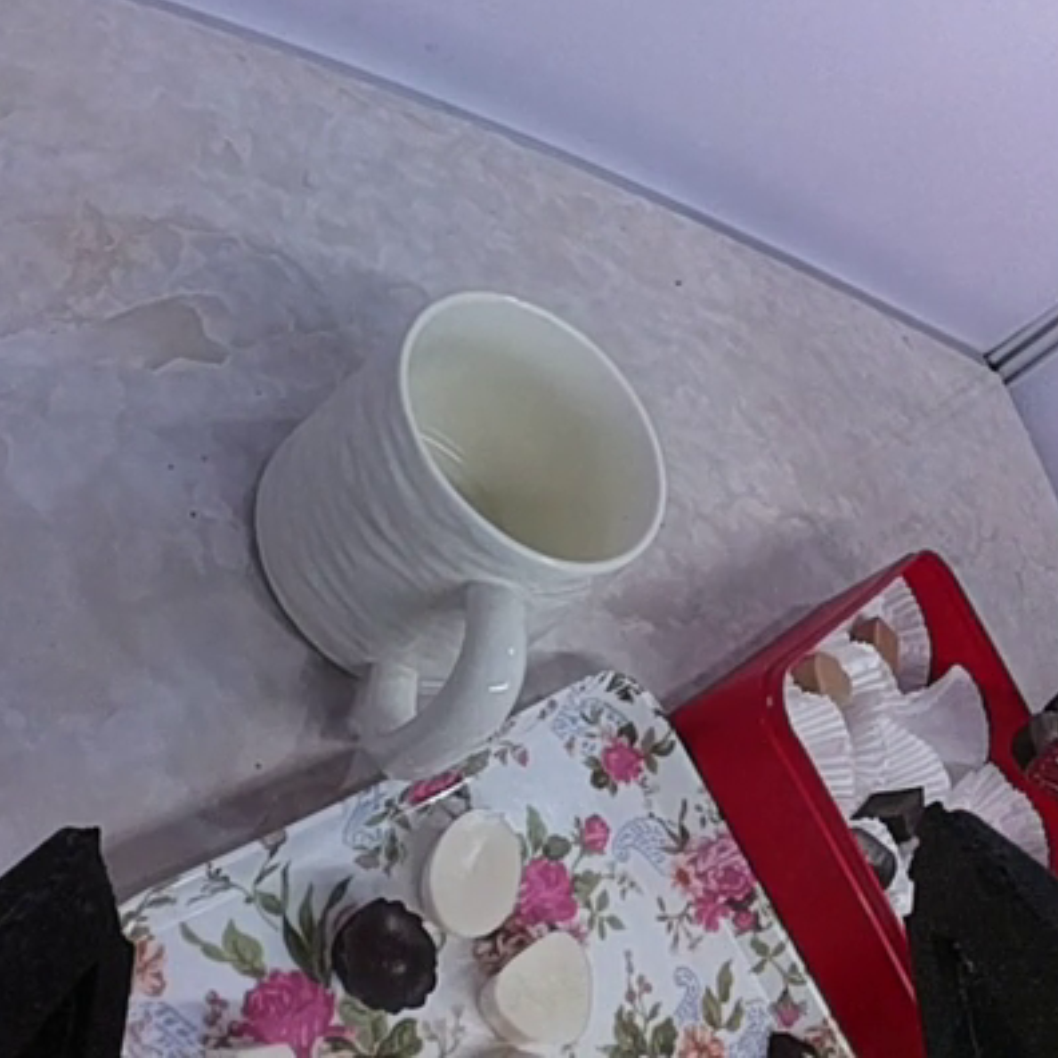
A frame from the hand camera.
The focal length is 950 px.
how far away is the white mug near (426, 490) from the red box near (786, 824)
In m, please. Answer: approx. 0.176 meters
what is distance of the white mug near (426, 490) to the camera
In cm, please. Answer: approx. 22.5 centimeters
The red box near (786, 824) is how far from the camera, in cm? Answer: approx. 28.8 centimeters
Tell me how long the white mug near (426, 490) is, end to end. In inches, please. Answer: approx. 4.8 inches
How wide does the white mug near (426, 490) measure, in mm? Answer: approx. 85 millimeters
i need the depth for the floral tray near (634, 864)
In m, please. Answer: approx. 0.290 meters
